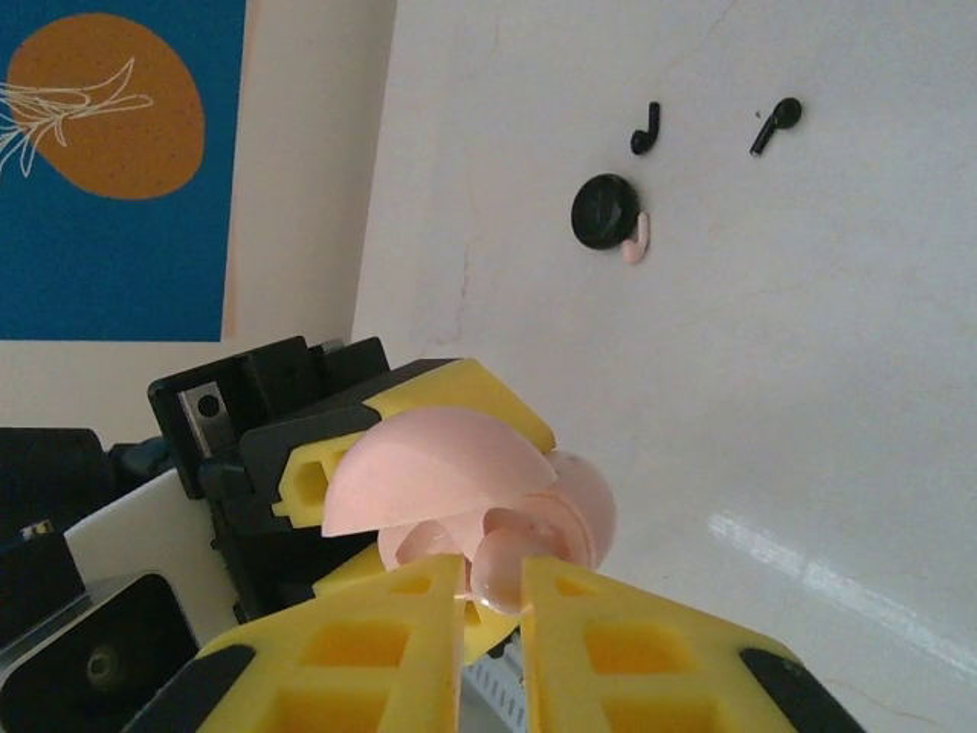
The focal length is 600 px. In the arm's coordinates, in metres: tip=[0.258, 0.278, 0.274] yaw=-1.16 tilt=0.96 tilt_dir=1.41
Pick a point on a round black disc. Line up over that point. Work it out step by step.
Round black disc: pixel (599, 211)
Spot straight below the gripper: (502, 579)
Offset right in the picture ≈ -0.181 m (measured parallel to the ground, though from here the point appears right of the landing spot)
Offset up in the picture ≈ 0.133 m
Picture right, in the arm's axes = (cos(yaw), sin(yaw)) = (cos(-1.16), sin(-1.16)) = (0.399, -0.917)
Picture up, in the arm's axes = (-sin(yaw), cos(yaw)) = (0.917, 0.399)
Move = offset right · picture right + offset up · picture up = -0.181 · (0.399, -0.917) + 0.133 · (0.917, 0.399) = (0.050, 0.219) m
New position = tip + move = (0.258, 0.278) + (0.050, 0.219) = (0.308, 0.497) m
Length of the move = √(0.050² + 0.219²) = 0.225 m
Lined up before the move (within 0.02 m)? 0.225 ≥ 0.02, so no
